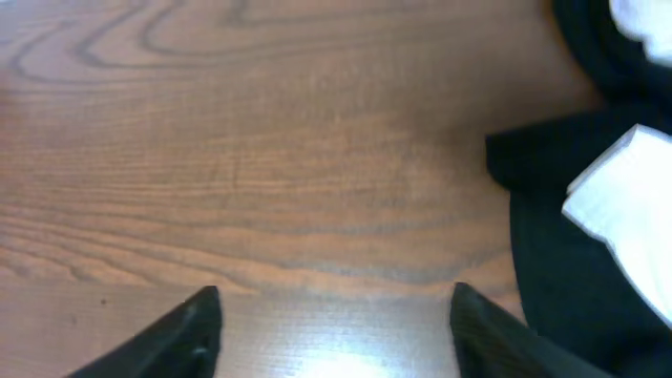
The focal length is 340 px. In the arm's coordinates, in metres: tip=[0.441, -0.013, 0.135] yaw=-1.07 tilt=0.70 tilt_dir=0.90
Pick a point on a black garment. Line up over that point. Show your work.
Black garment: pixel (628, 78)
Spot straight below the gripper: (400, 281)
Error right in the picture ≈ 0.134 m
Error up in the picture ≈ 0.114 m
Picture right, in the arm's axes = (cos(yaw), sin(yaw)) = (cos(-1.07), sin(-1.07)) = (0.480, -0.877)
Picture up, in the arm's axes = (-sin(yaw), cos(yaw)) = (0.877, 0.480)
Move = error right × picture right + error up × picture up = 0.134 × (0.480, -0.877) + 0.114 × (0.877, 0.480) = (0.164, -0.063) m
Goal = tip + move = (0.441, -0.013) + (0.164, -0.063) = (0.605, -0.076) m
Length of the move = √(0.164² + (-0.063)²) = 0.176 m
Lined up already (within 0.02 m)? 0.176 ≥ 0.02, so no
